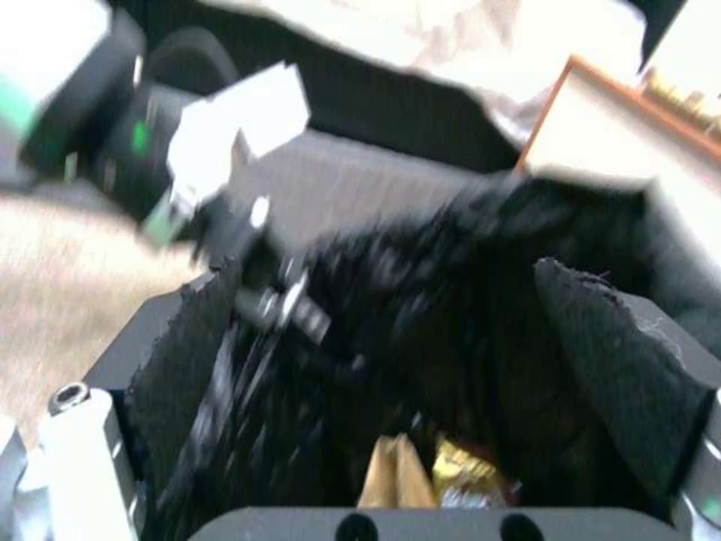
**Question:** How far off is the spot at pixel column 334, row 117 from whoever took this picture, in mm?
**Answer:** 662 mm.

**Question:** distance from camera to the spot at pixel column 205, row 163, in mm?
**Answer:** 191 mm.

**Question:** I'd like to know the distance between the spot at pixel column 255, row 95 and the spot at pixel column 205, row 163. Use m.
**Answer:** 0.048 m.

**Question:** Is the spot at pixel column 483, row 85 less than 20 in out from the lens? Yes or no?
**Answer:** No.

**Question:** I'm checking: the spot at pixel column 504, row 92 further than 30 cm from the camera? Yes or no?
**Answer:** Yes.

